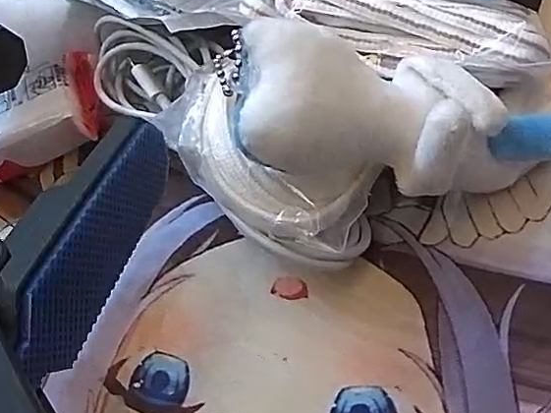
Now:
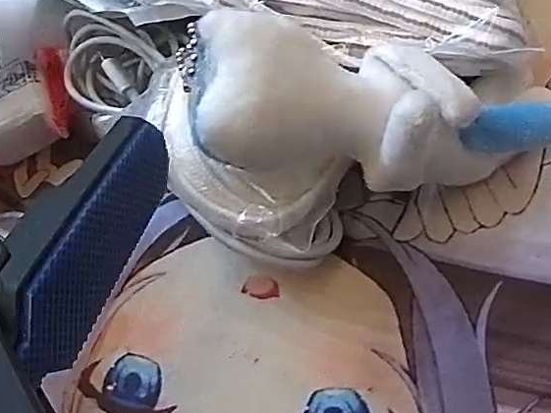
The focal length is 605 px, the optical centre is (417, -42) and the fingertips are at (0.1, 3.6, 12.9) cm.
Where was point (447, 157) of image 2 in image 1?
[475, 165]
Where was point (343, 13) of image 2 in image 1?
[375, 25]
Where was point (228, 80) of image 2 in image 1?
[271, 86]
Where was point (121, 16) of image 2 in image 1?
[155, 22]
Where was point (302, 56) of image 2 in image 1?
[341, 65]
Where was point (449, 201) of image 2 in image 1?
[473, 207]
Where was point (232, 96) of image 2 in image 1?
[275, 101]
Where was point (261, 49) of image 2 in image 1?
[303, 57]
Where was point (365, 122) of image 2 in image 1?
[401, 129]
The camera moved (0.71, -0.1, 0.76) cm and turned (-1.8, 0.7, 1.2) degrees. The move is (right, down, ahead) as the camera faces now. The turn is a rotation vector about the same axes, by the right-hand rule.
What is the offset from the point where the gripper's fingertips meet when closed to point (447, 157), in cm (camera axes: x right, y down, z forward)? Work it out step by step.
Match in image 1: (475, 165)
Lens distortion: too large to triangulate
Depth ≈ 14.7 cm
Right of the camera ≈ 0.7 cm
Down from the camera ≈ 5.0 cm
Offset = (right, down, depth) − fingertips = (0.7, 5.0, 14.7) − (0.1, 3.6, 12.9) = (0.6, 1.4, 1.8) cm
Would the fingertips close on that exact spot? maybe
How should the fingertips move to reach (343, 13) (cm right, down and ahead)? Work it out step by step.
Match in image 1: (375, 25)
Lens distortion: small
Without the rotation = (375, 25) rotated by (1.8, -0.7, -1.2) degrees = (369, 7)
Disparity in x = 369 − 343 = 26 px
Pixels from centre = 369 − 417 = -48 px
Depth = (focal length × move right − pixels from centre × move ahead) ÷ disparity = (605 × 0.71 − (-48) × 0.76) ÷ 26 = (429.55 − (-36.48)) ÷ 26 = 466.03 ÷ 26 = 17.9 cm
Right of the camera = (x − centre x) × depth ÷ focal length = (343 − 417) × 17.9 ÷ 605 = -2.2 cm
Down from the camera = (y − centre y) × depth ÷ focal length = (13 − (-42)) × 17.9 ÷ 605 = 1.6 cm
Offset = (right, down, depth) − fingertips = (-2.2, 1.6, 17.9) − (0.1, 3.6, 12.9) = (-2.3, -2.0, 5.0) cm
Would the fingertips close on that exact spot? no
